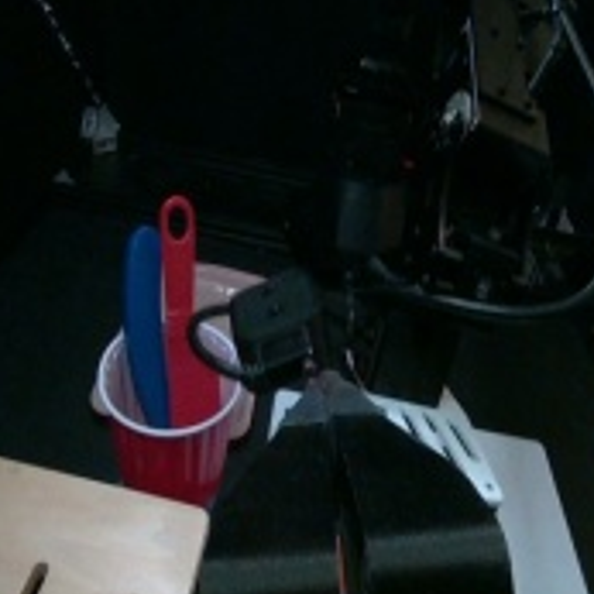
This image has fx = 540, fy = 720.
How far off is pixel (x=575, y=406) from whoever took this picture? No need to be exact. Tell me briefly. The distance between the lens and pixel (x=575, y=406) is 0.60 meters.
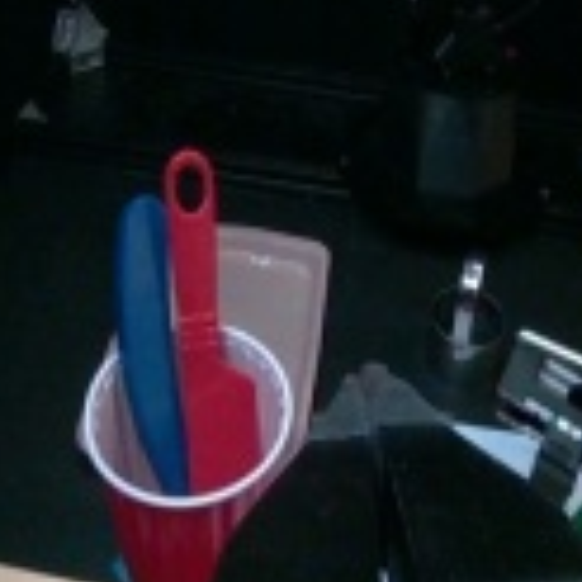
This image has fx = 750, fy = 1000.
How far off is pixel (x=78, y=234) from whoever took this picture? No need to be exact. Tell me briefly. The distance between the lens and pixel (x=78, y=234) is 0.68 meters.
